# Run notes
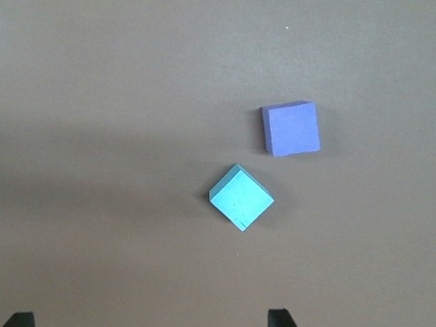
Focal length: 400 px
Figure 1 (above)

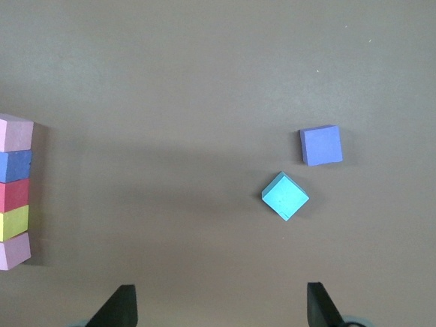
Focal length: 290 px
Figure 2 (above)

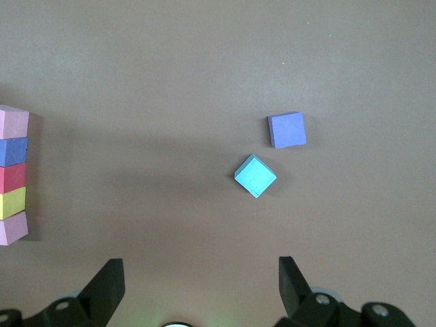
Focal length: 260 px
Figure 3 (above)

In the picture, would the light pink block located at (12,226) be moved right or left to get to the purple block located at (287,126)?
Right.

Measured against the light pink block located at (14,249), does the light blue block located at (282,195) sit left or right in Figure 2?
Right.

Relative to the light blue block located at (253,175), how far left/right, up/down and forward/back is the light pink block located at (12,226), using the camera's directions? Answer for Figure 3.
Left by 54.0 centimeters, down by 12.0 centimeters and forward by 7.2 centimeters.

